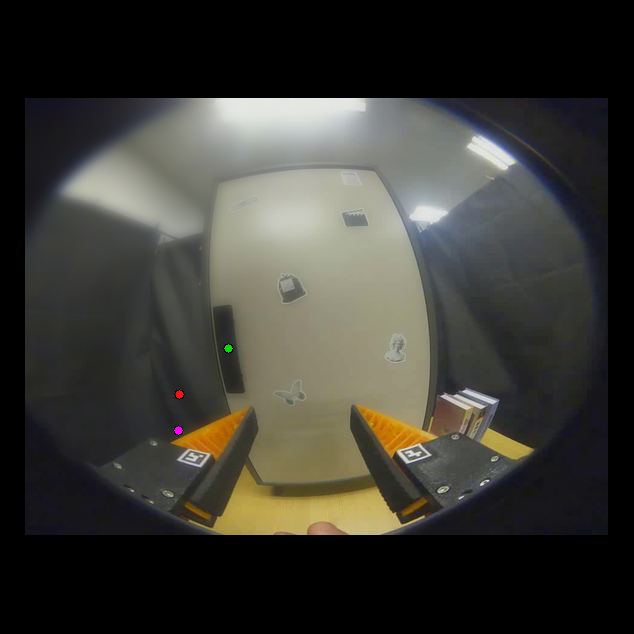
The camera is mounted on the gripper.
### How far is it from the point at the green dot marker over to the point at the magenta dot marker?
98.9 centimetres

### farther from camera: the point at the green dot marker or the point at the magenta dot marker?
the point at the magenta dot marker

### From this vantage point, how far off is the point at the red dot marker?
75.7 centimetres

